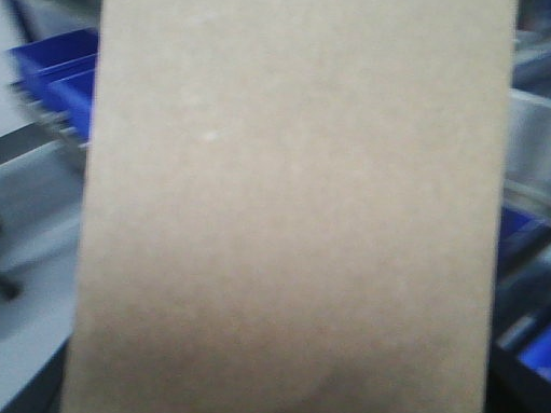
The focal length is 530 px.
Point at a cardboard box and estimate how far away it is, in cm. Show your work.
Pixel: (292, 222)
Edges: (83, 204), (495, 239)
Apparent size = √((495 − 83)² + (239 − 204)²) = 413 px
Physical size ≈ 6.1 cm
Distance = focal length × physical size / apparent size = 530 × 6.1 / 413 = 7.8 cm
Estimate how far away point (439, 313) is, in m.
0.078
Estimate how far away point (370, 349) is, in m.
0.077
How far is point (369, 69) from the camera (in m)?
0.078
